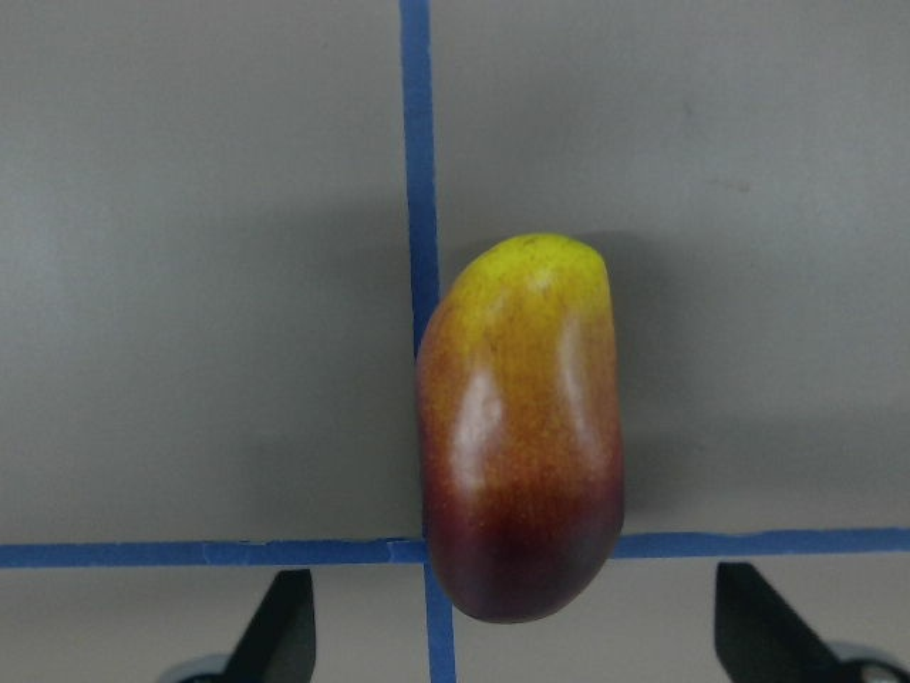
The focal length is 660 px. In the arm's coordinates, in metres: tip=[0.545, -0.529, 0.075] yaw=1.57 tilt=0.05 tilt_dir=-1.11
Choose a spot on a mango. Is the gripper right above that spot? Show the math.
Mango: pixel (516, 356)
Where the gripper would land: (507, 537)
Gap right in the picture ~ 0.004 m
Gap up in the picture ~ 0.051 m
Picture right, in the arm's axes = (cos(yaw), sin(yaw)) = (cos(1.57), sin(1.57)) = (0.001, 1.000)
Picture up, in the arm's axes = (-sin(yaw), cos(yaw)) = (-1.000, 0.001)
Move = gap right * picture right + gap up * picture up = 0.004 * (0.001, 1.000) + 0.051 * (-1.000, 0.001) = (-0.051, 0.004) m
Target = tip + move = (0.545, -0.529) + (-0.051, 0.004) = (0.494, -0.525) m
Length of the move = sqrt((-0.051)**2 + 0.004**2) = 0.051 m
Lined up (within 0.02 m)? 0.051 >= 0.02, so no
